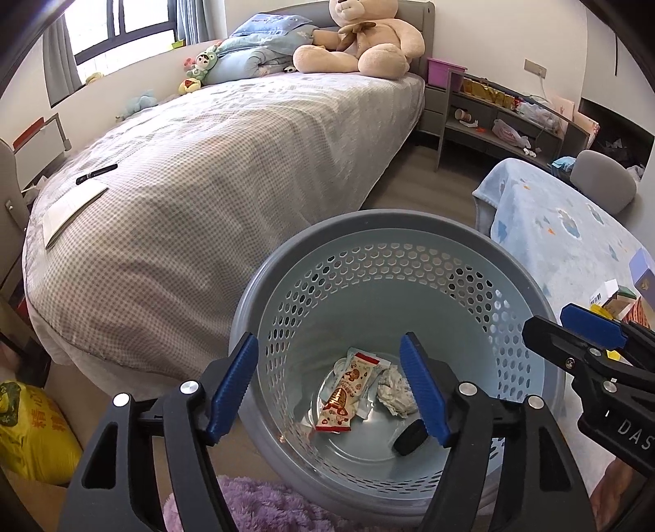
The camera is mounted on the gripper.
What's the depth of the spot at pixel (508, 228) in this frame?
The depth is 33.7 cm.
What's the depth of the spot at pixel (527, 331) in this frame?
The depth is 10.3 cm.
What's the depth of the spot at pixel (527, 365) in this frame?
The depth is 16.4 cm.
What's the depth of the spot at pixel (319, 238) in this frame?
The depth is 22.8 cm.
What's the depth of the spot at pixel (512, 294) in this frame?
The depth is 19.7 cm.
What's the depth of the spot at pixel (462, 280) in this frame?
The depth is 25.2 cm.
